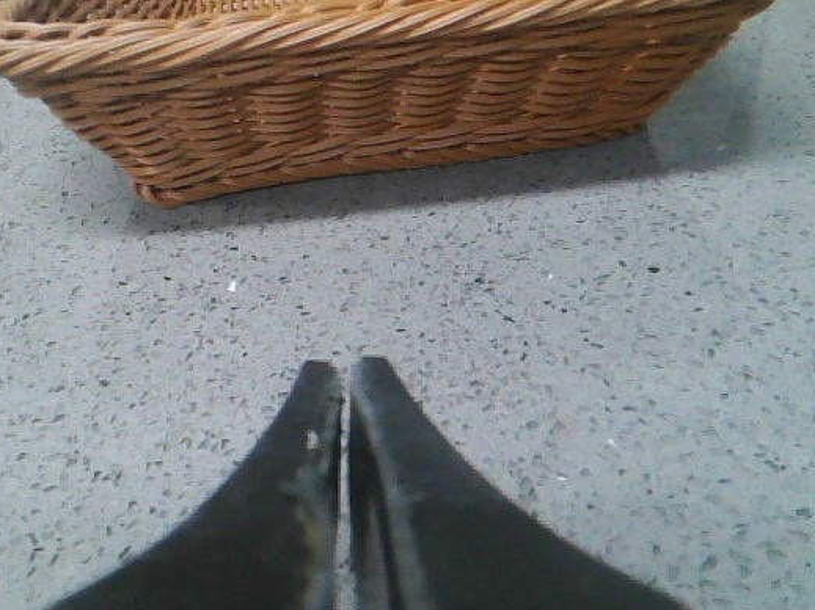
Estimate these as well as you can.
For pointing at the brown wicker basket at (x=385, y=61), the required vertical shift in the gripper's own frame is up.
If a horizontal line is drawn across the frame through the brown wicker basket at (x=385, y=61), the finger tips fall below it.
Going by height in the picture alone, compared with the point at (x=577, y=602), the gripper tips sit higher.
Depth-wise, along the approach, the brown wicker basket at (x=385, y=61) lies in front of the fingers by 11 cm.
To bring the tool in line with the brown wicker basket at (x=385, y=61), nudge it right.
